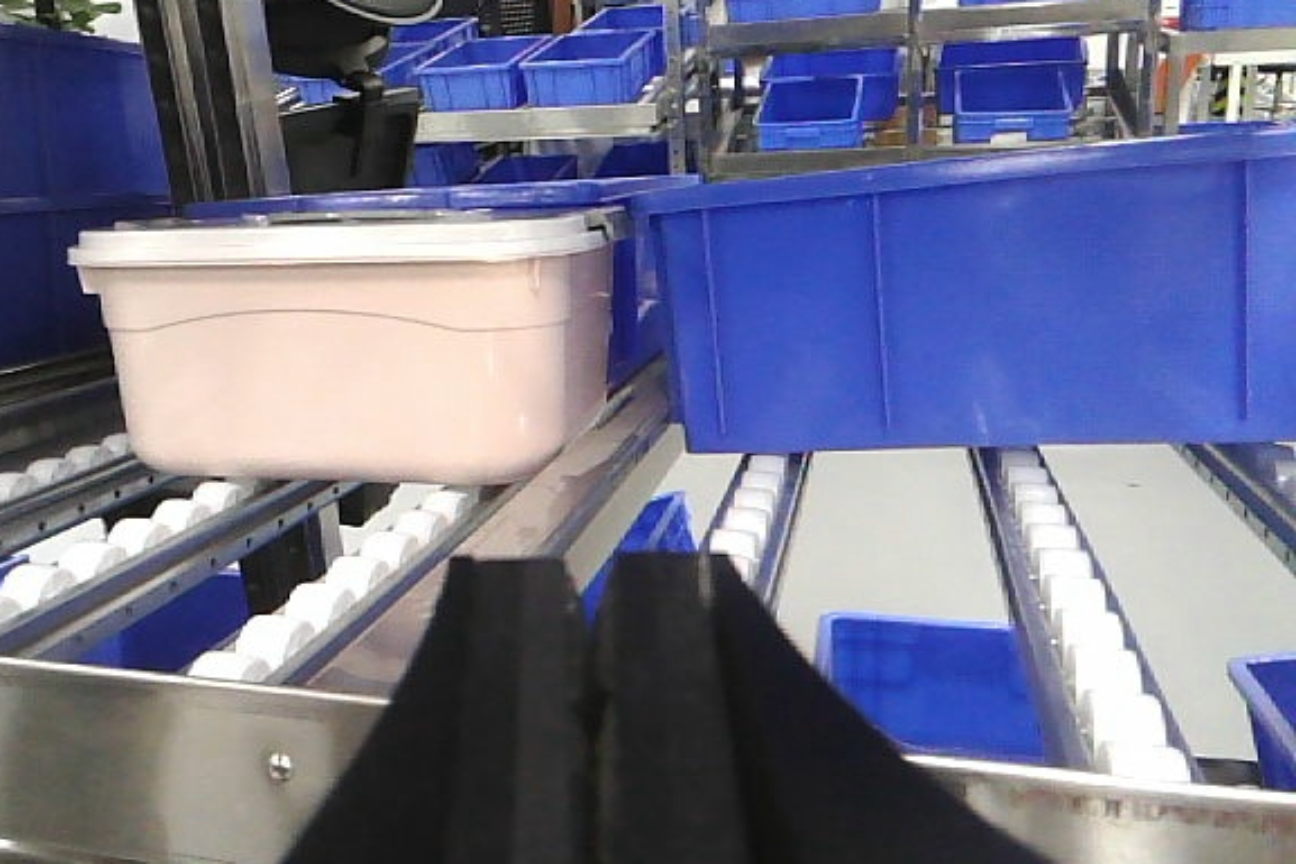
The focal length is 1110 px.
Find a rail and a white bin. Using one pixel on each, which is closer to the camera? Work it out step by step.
Rail: pixel (131, 746), depth ≈ 38.2 cm
White bin: pixel (356, 353), depth ≈ 63.2 cm
Compare the depths: 38.2 < 63.2
Closer to the camera: rail
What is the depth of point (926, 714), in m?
1.520
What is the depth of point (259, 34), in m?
1.002
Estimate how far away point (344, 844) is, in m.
0.078
